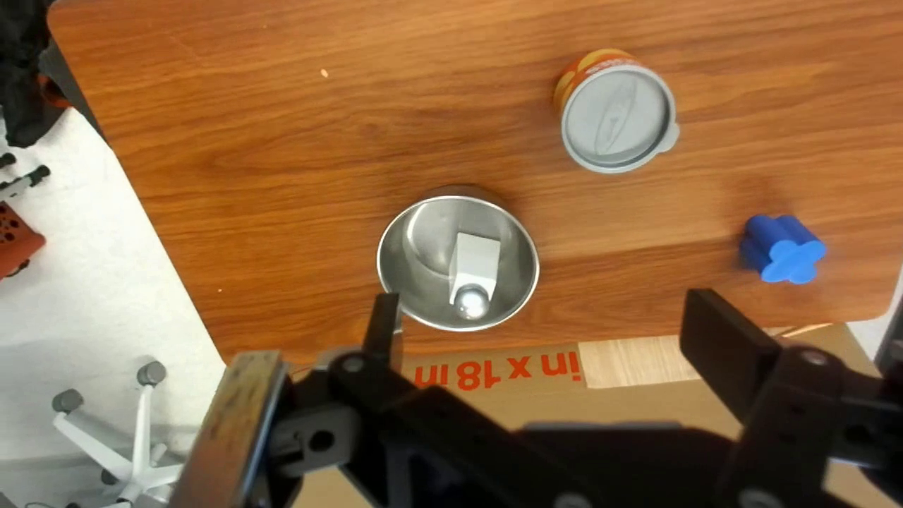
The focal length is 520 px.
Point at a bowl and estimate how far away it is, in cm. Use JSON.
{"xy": [520, 272], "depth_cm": 39.8}
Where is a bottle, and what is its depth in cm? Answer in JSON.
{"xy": [475, 263], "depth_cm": 38.4}
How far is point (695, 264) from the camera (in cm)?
41.6
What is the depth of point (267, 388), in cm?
10.2
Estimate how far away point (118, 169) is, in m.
1.189
